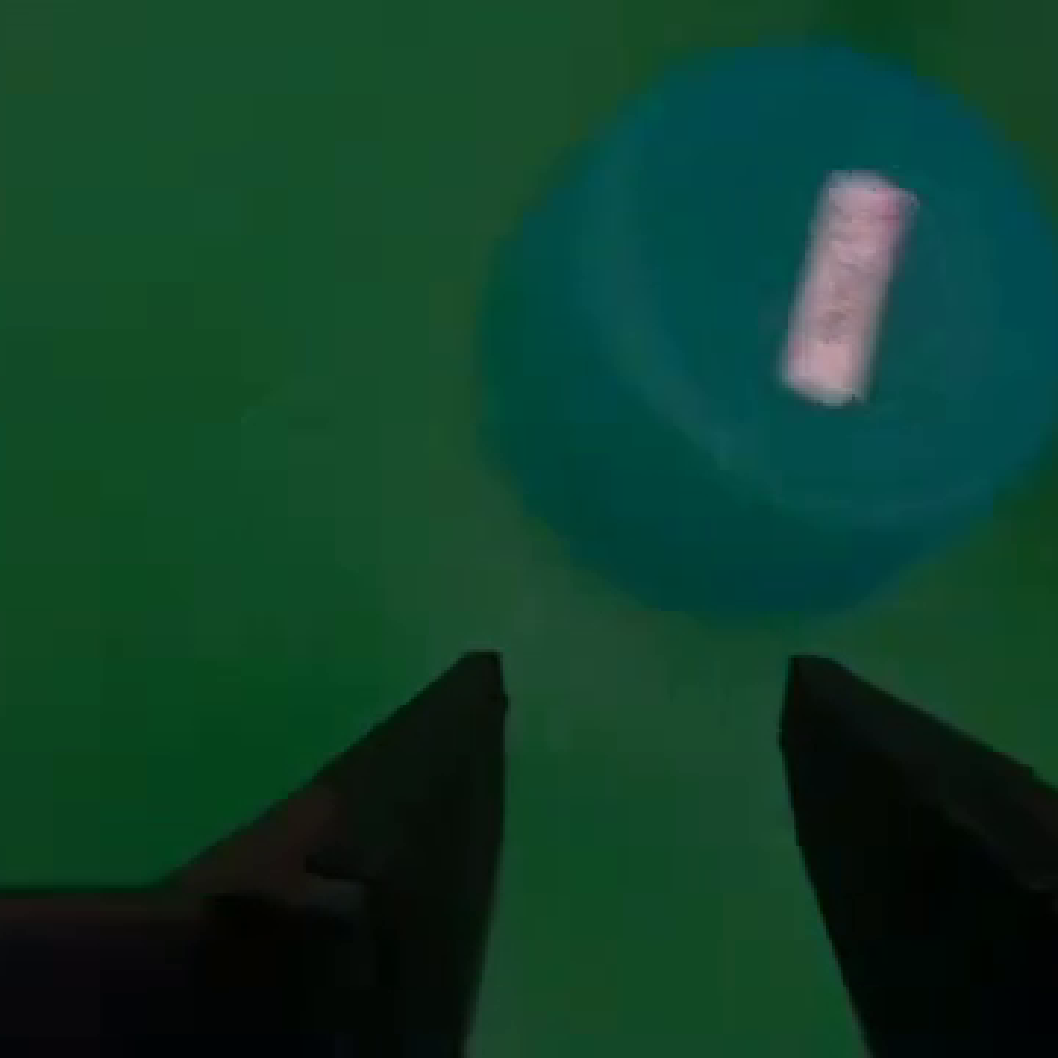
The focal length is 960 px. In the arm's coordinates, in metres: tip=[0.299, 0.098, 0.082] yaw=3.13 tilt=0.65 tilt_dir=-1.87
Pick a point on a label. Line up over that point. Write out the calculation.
Label: at (841, 286)
Going straight down, the gripper lands at: (538, 746)
Offset right in the picture ≈ 0.046 m
Offset up in the picture ≈ 0.080 m
Picture right, in the arm's axes = (cos(yaw), sin(yaw)) = (cos(3.13), sin(3.13)) = (-1.000, 0.012)
Picture up, in the arm's axes = (-sin(yaw), cos(yaw)) = (-0.012, -1.000)
Move = offset right * picture right + offset up * picture up = 0.046 * (-1.000, 0.012) + 0.080 * (-0.012, -1.000) = (-0.047, -0.079) m
Target = tip + move = (0.299, 0.098) + (-0.047, -0.079) = (0.252, 0.019) m
Distance to move = sqrt((-0.047)^2 + (-0.079)^2) = 0.092 m
Lined up before the move (within 0.02 m)? 0.092 >= 0.02, so no
